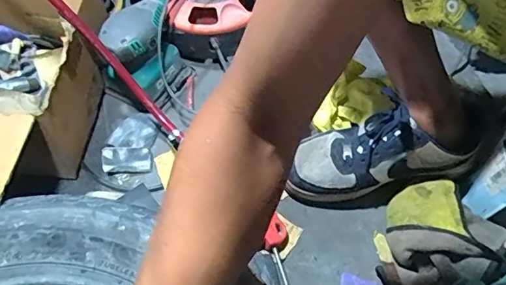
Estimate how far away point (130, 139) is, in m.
0.634
